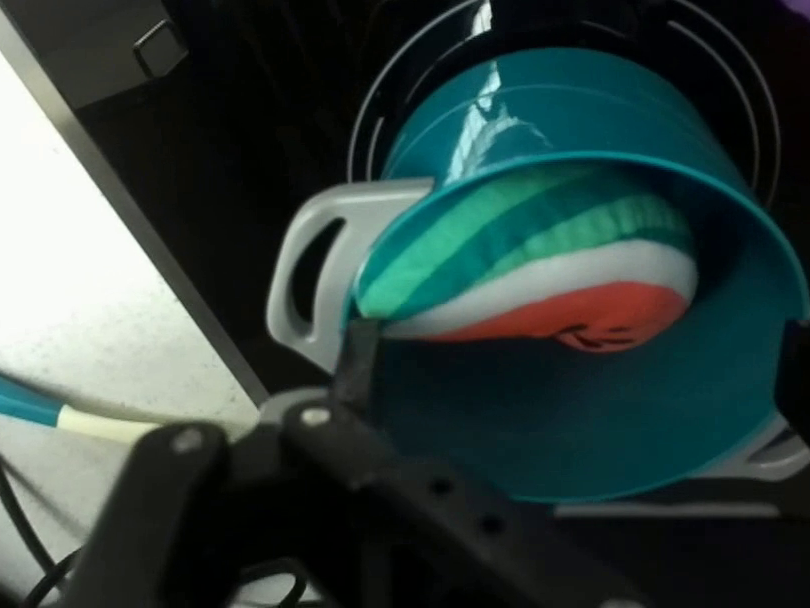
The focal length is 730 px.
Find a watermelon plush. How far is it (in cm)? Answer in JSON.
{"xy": [546, 256], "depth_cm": 16.0}
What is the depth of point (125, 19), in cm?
22.2
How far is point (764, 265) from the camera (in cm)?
17.8
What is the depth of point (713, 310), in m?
0.212
